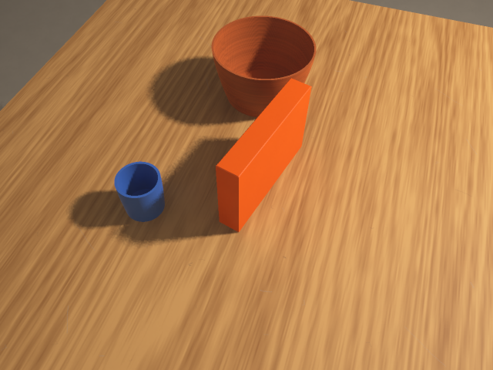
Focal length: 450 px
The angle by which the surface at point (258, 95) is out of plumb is 12°.
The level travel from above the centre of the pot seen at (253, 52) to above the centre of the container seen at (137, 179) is 24cm.
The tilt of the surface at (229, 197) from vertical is 0°.
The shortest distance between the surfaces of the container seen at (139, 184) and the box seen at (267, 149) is 6cm.
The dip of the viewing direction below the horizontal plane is 53°.
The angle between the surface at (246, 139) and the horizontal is 0°.
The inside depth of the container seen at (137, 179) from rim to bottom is 4cm.
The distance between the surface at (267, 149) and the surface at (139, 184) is 16cm.
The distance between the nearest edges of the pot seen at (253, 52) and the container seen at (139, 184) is 15cm.
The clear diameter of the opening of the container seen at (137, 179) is 4cm.
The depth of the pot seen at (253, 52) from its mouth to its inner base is 8cm.
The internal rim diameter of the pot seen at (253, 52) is 13cm.
